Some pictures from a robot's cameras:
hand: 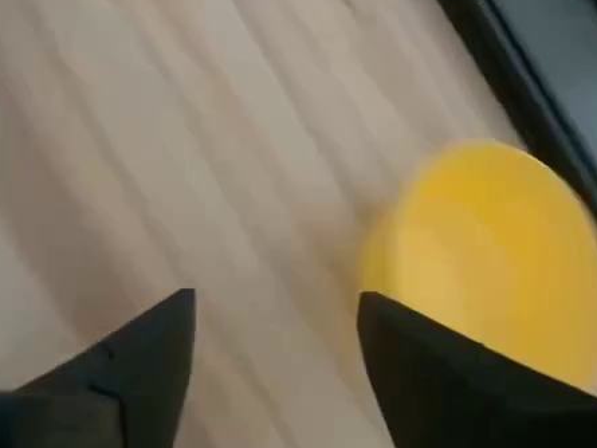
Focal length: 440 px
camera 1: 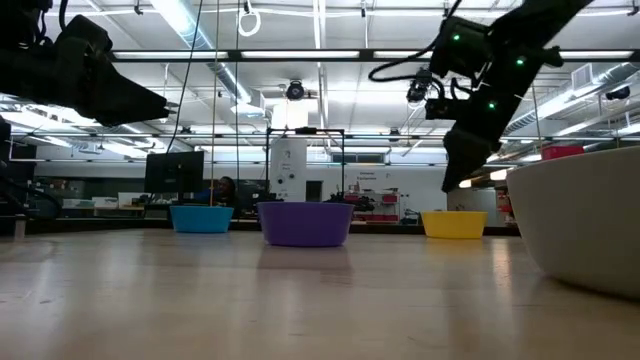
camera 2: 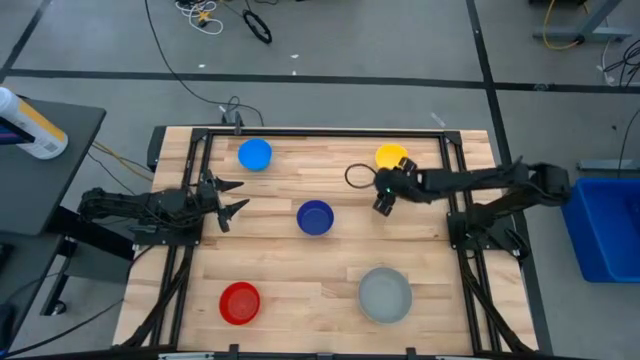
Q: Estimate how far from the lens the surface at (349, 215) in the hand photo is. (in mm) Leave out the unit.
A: 229
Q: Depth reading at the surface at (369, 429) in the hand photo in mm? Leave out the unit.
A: 209
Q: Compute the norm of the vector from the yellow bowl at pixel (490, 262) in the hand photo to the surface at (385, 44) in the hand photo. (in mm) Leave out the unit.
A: 137
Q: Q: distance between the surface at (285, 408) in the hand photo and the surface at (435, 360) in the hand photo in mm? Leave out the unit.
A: 135
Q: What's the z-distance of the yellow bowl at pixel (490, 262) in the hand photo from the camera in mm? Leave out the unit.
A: 233
